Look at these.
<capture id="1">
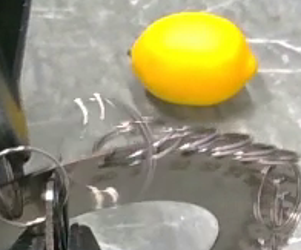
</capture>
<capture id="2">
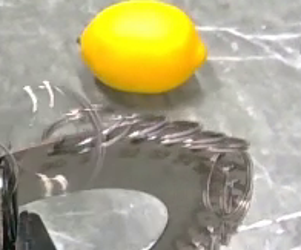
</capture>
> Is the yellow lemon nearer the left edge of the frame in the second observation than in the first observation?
yes
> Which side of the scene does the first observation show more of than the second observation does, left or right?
left
